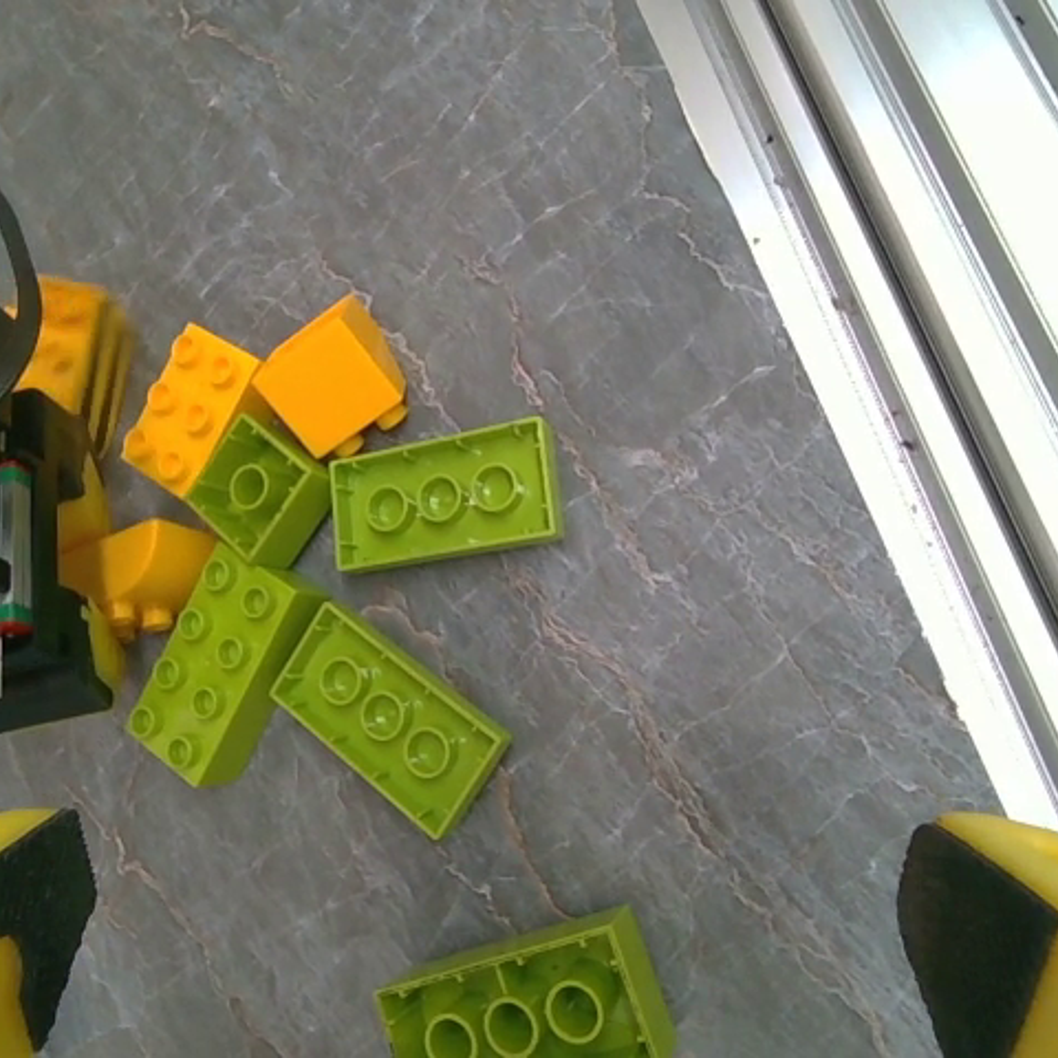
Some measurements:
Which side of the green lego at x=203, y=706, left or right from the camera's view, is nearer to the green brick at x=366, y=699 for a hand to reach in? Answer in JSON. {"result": "right"}
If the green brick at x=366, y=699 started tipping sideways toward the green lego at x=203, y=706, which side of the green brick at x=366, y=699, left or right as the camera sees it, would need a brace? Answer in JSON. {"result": "left"}
